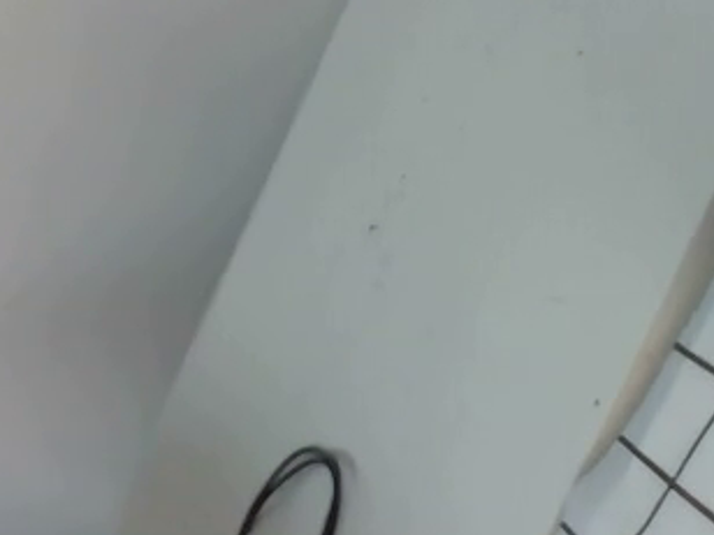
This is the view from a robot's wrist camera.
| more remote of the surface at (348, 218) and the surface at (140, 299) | the surface at (140, 299) |
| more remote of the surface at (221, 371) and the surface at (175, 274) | the surface at (175, 274) |
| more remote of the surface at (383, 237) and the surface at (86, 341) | the surface at (86, 341) |
